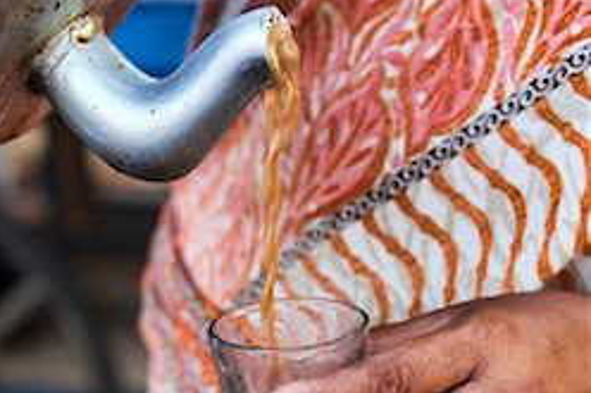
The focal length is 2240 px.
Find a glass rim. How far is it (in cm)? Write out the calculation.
Location: (299, 346)
Opposite edges: (208, 332), (368, 317)
Size in the image = √((368 − 208)² + (332 − 317)²) = 161 px
Physical size ≈ 6.1 cm
Distance = focal length × physical size / size in the image = 2240 × 6.1 / 161 = 84.9 cm
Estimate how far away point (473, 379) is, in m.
0.820
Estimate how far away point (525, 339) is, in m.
0.829
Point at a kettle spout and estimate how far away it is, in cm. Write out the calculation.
Location: (151, 103)
Opposite edges: (56, 108), (270, 77)
Size in the image = √((270 − 56)² + (108 − 77)²) = 216 px
Physical size ≈ 7.9 cm
Distance = focal length × physical size / size in the image = 2240 × 7.9 / 216 = 81.9 cm
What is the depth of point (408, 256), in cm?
93.2
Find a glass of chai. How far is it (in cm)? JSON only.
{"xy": [272, 367], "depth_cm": 84.3}
